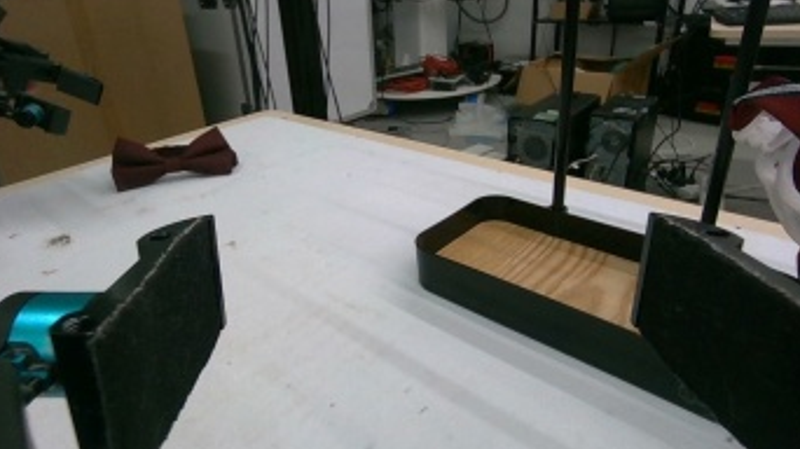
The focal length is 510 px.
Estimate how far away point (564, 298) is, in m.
0.295
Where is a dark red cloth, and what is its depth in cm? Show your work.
Location: (207, 157)
Endpoints: (114, 165), (232, 151)
Apparent size = √((232 - 114)² + (165 - 151)²) = 119 px
Actual size ≈ 12.1 cm
Distance = focal length × actual size / apparent size = 510 × 12.1 / 119 = 51.9 cm
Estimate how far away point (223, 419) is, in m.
0.245
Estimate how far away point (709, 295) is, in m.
0.081
